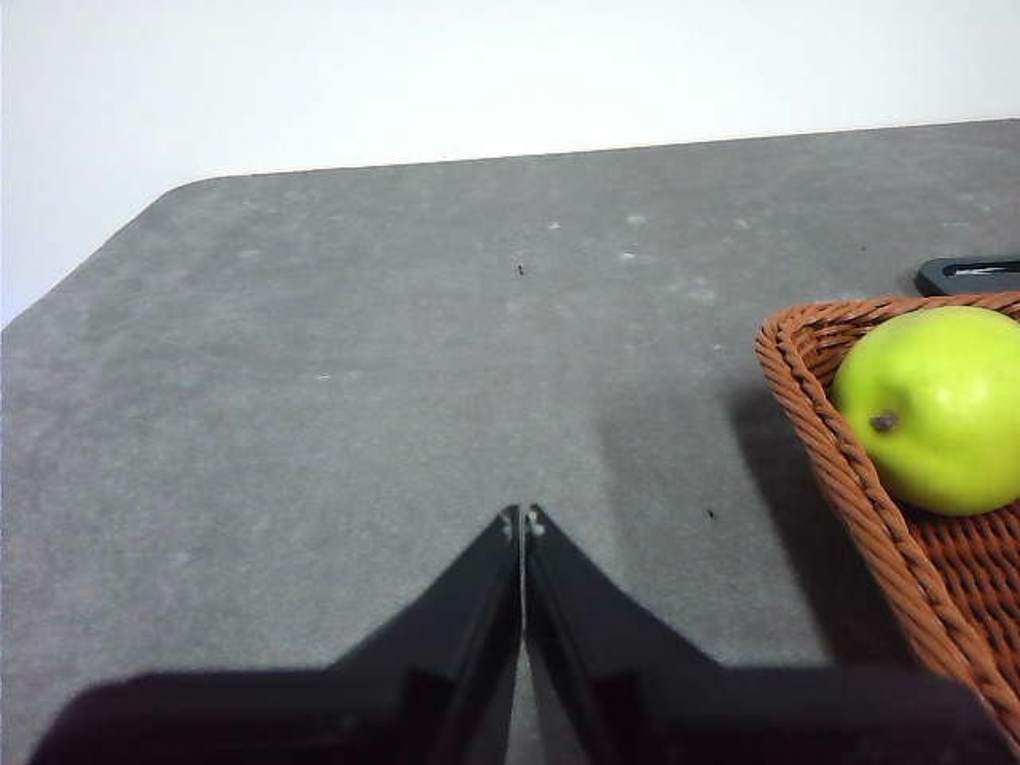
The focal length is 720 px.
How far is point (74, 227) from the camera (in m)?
0.76
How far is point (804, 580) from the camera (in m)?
0.27
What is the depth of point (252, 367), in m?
0.42
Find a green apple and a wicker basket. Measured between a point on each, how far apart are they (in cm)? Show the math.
Green apple: pixel (926, 389), depth ≈ 23.4 cm
Wicker basket: pixel (968, 641), depth ≈ 17.3 cm
Gap across the image ≈ 6.4 cm
Depth gap = 23.4 - 17.3 = 6.1 cm
Total distance = sqrt(gap across the image^2 + depth gap^2) = sqrt(6.4^2 + 6.1^2) = 8.8 cm
